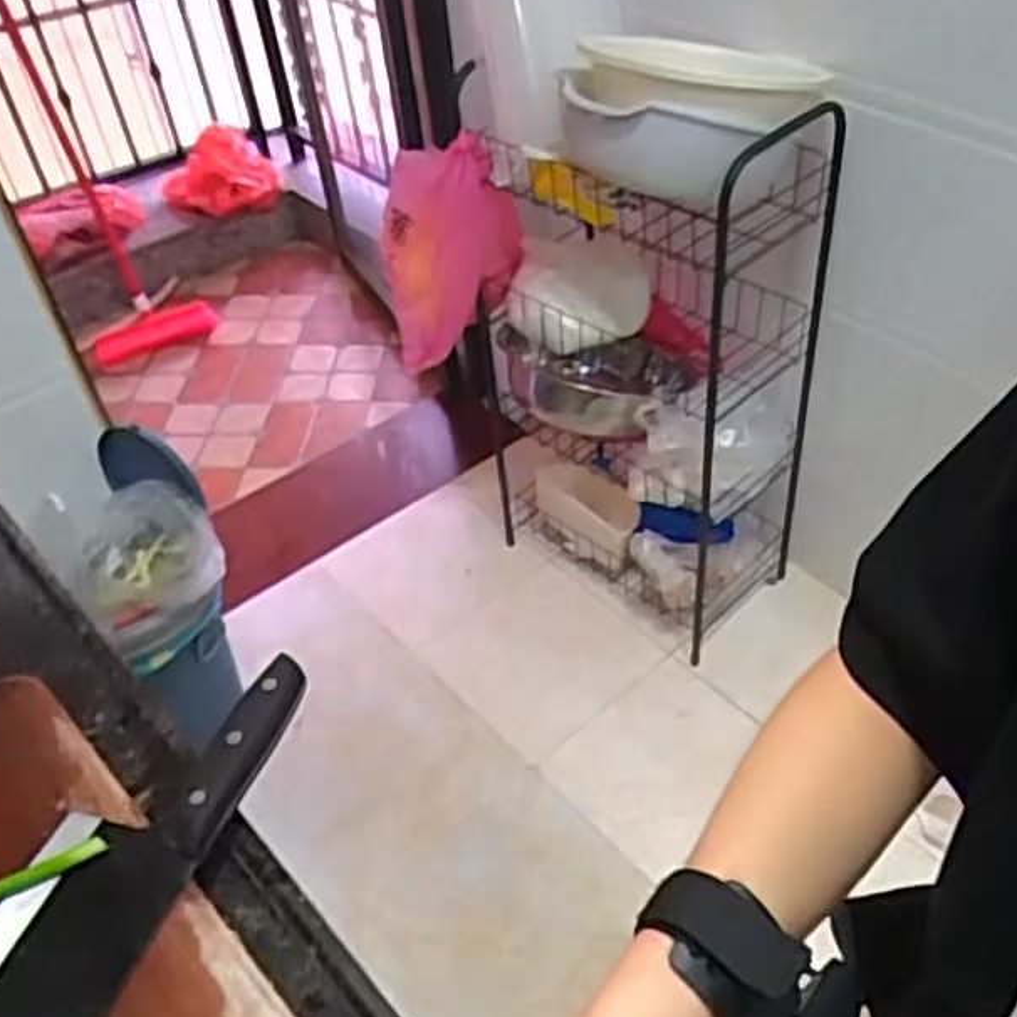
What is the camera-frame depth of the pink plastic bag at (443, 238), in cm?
147.3
